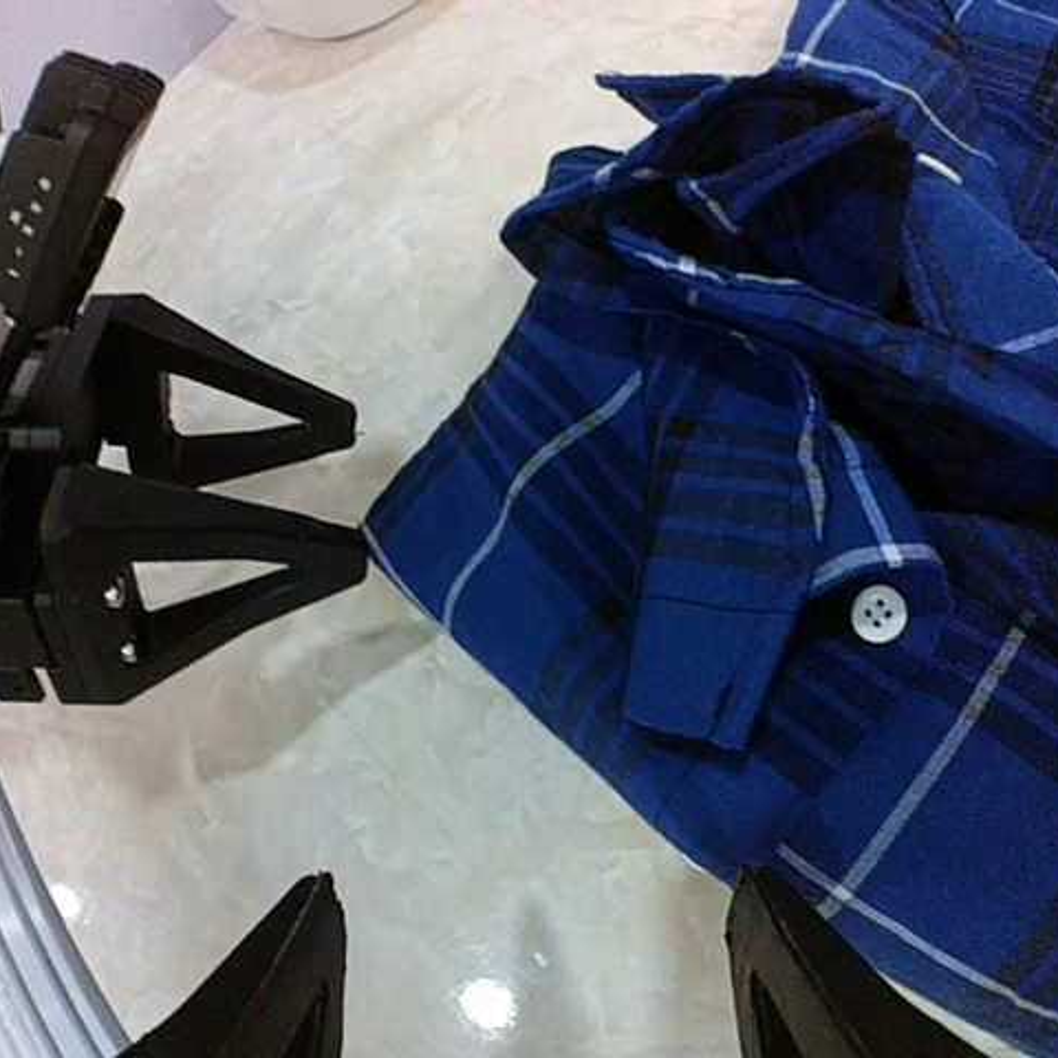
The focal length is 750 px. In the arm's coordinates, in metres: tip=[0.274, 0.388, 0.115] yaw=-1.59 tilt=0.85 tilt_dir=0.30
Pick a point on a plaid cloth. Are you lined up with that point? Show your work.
Plaid cloth: pixel (884, 320)
Spot straight below the gripper: (670, 852)
Offset right in the image ≈ 0.064 m
Offset up in the image ≈ 0.096 m
Image right, in the arm's axes = (cos(yaw), sin(yaw)) = (cos(-1.59), sin(-1.59)) = (-0.019, -1.000)
Image up, in the arm's axes = (-sin(yaw), cos(yaw)) = (1.000, -0.019)
Move = offset right × image right + offset up × image up = 0.064 × (-0.019, -1.000) + 0.096 × (1.000, -0.019) = (0.095, -0.066) m
Goal = tip + move = (0.274, 0.388) + (0.095, -0.066) = (0.369, 0.322) m
Distance to move = √(0.095² + (-0.066)²) = 0.116 m
Lined up (within 0.02 m)? 0.116 ≥ 0.02, so no
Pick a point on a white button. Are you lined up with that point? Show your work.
White button: pixel (880, 607)
Spot straight below the gripper: (670, 852)
Offset right in the image ≈ 0.057 m
Offset up in the image ≈ 0.050 m
Image right, in the arm's axes = (cos(yaw), sin(yaw)) = (cos(-1.59), sin(-1.59)) = (-0.019, -1.000)
Image up, in the arm's axes = (-sin(yaw), cos(yaw)) = (1.000, -0.019)
Move = offset right × image right + offset up × image up = 0.057 × (-0.019, -1.000) + 0.050 × (1.000, -0.019) = (0.049, -0.058) m
Goal = tip + move = (0.274, 0.388) + (0.049, -0.058) = (0.323, 0.330) m
Distance to move = √(0.049² + (-0.058)²) = 0.076 m
Lined up (within 0.02 m)? 0.076 ≥ 0.02, so no
